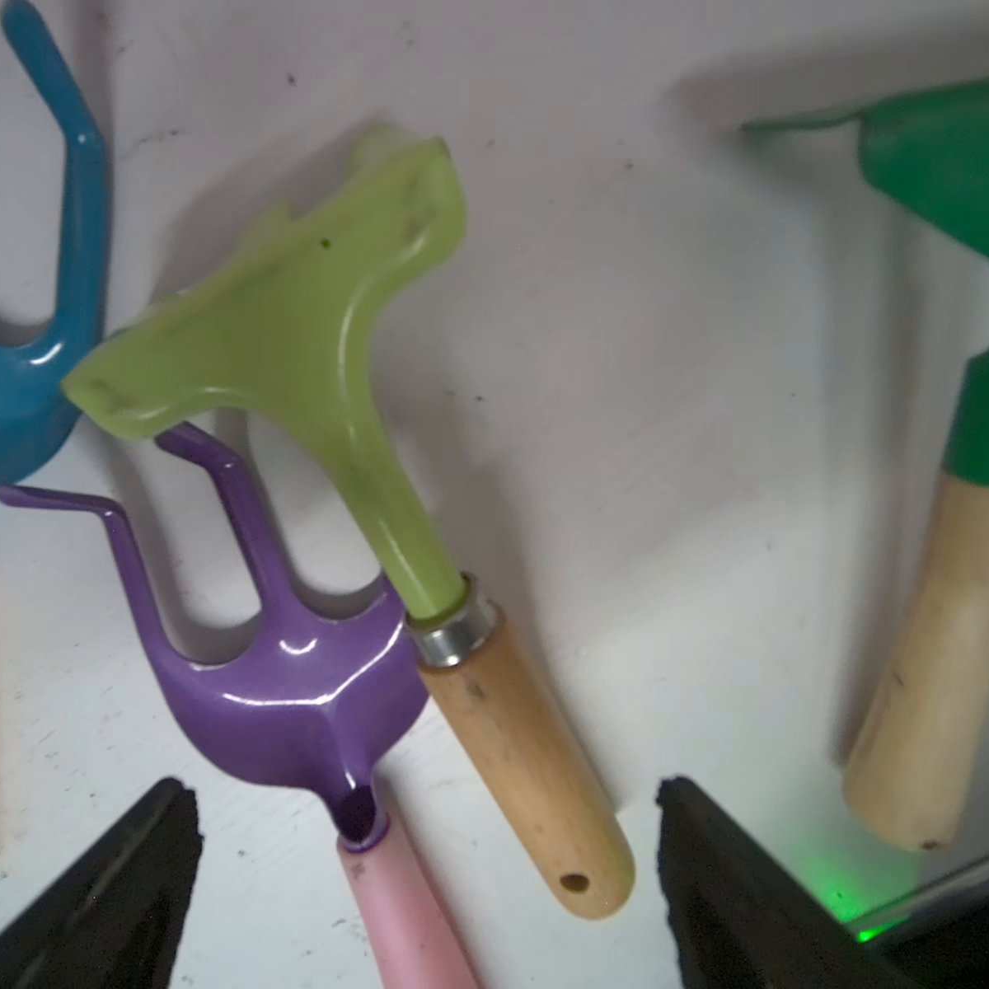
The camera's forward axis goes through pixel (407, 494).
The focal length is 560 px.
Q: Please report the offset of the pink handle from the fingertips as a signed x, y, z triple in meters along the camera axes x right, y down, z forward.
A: [-0.002, 0.060, 0.050]
